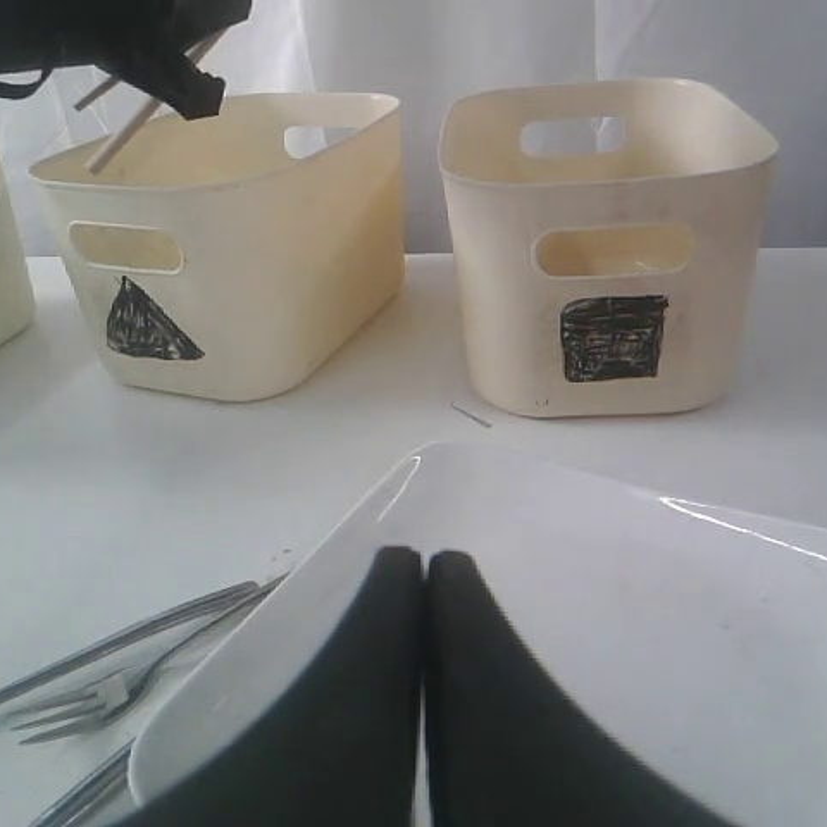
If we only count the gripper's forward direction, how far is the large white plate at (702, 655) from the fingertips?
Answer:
approx. 18 centimeters
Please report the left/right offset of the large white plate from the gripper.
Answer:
right by 11 centimeters
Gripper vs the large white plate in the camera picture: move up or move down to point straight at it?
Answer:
down
